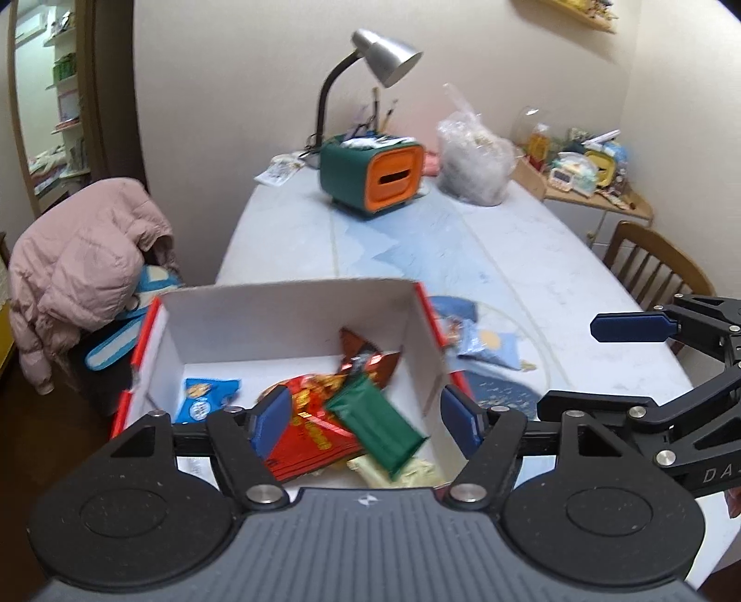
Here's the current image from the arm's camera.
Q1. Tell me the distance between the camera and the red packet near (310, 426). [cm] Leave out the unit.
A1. 26.8

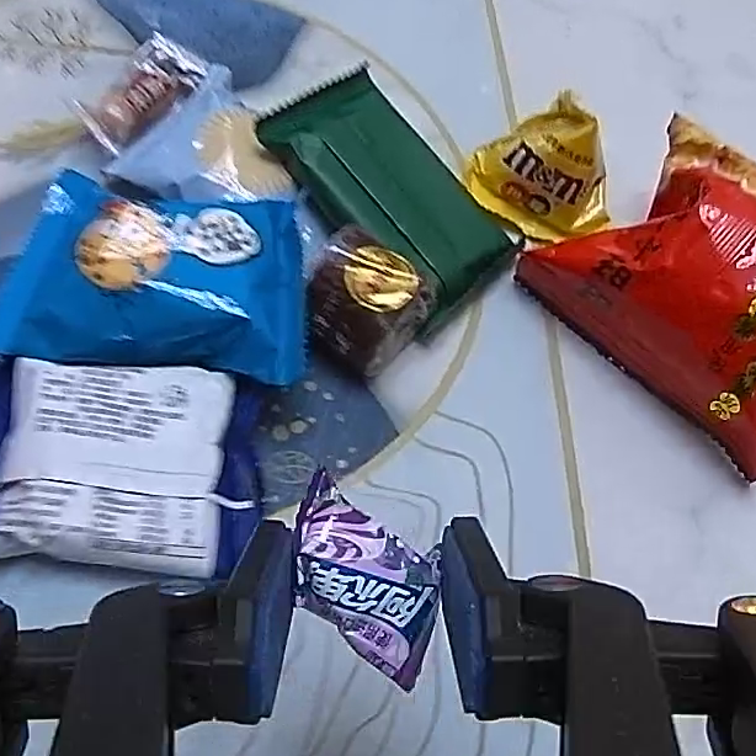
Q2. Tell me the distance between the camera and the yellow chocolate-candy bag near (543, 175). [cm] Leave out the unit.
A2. 31.0

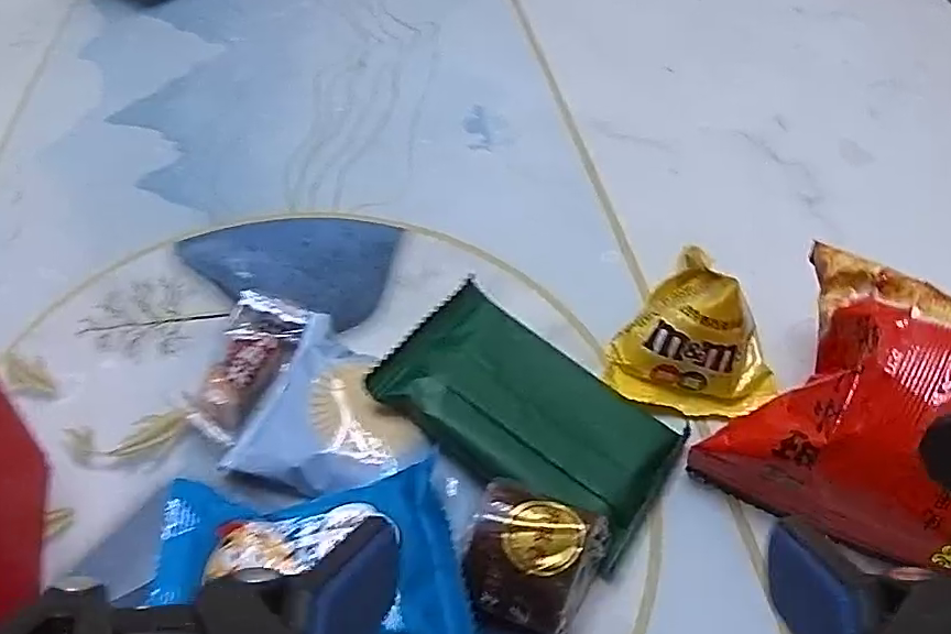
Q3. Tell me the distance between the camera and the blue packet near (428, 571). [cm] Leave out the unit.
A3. 19.2

